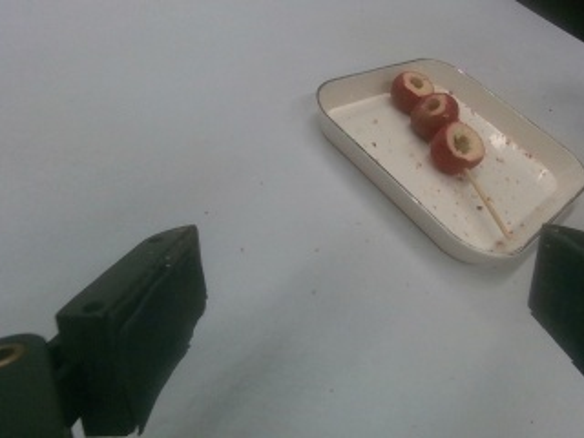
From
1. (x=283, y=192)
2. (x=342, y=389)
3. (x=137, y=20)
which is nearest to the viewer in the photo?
(x=342, y=389)

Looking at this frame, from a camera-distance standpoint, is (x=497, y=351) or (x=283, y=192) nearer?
(x=497, y=351)

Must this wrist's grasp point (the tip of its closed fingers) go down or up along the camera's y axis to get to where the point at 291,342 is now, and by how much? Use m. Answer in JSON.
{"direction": "down", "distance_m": 0.041}

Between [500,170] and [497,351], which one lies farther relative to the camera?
[500,170]

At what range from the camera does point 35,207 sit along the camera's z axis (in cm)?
17.3

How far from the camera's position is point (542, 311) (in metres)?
0.085

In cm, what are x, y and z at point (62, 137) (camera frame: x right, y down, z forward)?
(-10.9, -3.9, 20.0)

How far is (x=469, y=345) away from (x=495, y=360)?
0.042ft

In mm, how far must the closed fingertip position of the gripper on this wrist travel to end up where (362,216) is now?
96

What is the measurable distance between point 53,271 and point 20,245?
0.70 inches

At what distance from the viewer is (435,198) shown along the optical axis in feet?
0.731

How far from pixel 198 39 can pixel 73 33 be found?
7.4 centimetres

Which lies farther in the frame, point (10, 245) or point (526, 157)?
point (526, 157)

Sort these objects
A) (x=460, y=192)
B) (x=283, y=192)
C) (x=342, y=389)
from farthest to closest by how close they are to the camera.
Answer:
1. (x=460, y=192)
2. (x=283, y=192)
3. (x=342, y=389)

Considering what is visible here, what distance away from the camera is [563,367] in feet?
0.564

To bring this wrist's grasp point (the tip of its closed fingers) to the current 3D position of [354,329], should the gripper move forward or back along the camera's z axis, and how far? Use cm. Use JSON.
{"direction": "forward", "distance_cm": 5.2}

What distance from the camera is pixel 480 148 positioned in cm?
23.0

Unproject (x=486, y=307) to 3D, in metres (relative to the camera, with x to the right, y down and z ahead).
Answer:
(0.095, 0.043, 0.185)

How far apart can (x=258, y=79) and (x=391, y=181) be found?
0.122 m

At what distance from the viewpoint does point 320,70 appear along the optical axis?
290mm

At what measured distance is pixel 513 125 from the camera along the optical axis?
27.9 centimetres

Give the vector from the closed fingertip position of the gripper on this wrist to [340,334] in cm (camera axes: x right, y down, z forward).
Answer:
(0.0, 4.0, 5.0)

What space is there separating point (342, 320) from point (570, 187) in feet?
0.646

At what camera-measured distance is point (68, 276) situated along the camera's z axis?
0.157 metres

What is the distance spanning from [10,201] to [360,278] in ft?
0.495

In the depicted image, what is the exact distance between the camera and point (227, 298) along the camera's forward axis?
16.3 cm

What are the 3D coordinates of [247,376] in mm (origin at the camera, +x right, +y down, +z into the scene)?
(-16, 57, 145)
